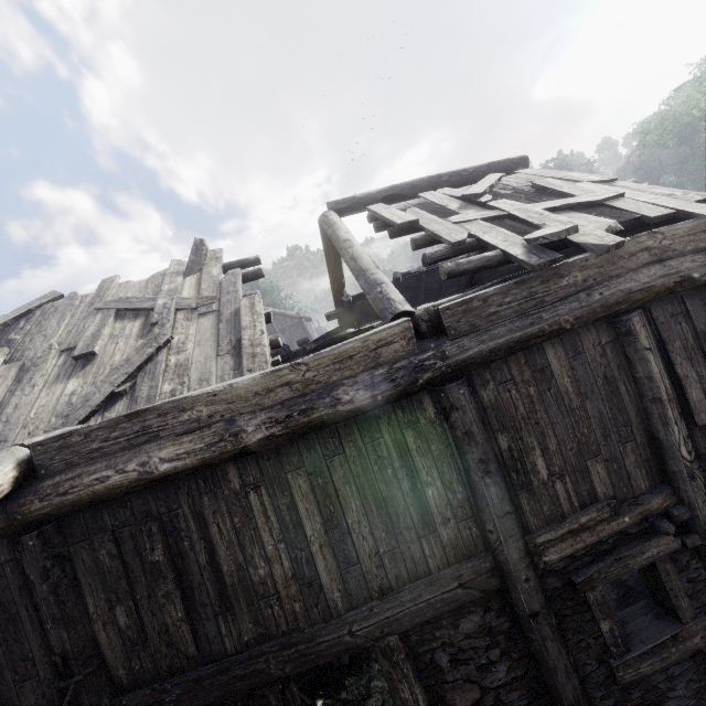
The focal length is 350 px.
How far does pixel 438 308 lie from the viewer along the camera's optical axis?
416 cm

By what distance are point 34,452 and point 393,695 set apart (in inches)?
190

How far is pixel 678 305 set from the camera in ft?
14.5

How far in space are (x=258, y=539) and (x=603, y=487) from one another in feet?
13.7

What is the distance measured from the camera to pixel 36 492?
3.62 meters

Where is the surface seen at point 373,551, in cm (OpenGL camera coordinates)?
(23, -228, -406)

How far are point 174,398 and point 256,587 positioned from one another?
2.29 m

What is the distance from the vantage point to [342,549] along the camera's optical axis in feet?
13.2

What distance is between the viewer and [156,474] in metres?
3.77

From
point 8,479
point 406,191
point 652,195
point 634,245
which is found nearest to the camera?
point 8,479

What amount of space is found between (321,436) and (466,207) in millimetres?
5037

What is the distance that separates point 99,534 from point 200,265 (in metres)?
5.39

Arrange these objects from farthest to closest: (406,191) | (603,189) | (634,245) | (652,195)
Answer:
1. (406,191)
2. (603,189)
3. (652,195)
4. (634,245)

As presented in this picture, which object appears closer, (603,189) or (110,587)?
(110,587)

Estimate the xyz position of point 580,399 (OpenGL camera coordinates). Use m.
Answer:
(2.76, -0.57, -4.27)

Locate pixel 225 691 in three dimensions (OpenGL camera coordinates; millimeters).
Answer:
(-1389, -3687, -3850)

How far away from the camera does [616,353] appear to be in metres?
4.33

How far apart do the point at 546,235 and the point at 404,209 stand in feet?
12.5

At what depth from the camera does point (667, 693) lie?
4324mm

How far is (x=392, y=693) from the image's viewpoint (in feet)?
13.5

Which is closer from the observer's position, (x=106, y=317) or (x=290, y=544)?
(x=290, y=544)

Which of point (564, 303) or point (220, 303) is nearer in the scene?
point (564, 303)

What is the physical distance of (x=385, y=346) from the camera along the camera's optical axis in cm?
410
